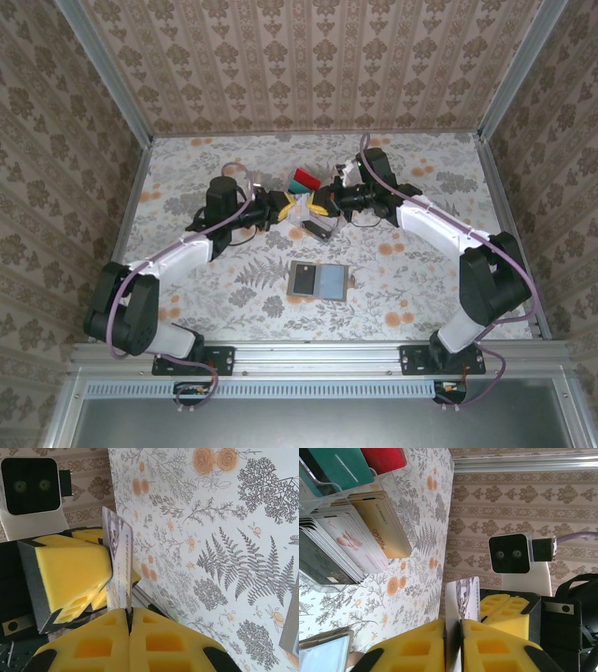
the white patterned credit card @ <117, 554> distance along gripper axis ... 2.1 centimeters
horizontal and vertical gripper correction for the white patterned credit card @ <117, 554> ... 0.5 centimeters left and 1.8 centimeters up
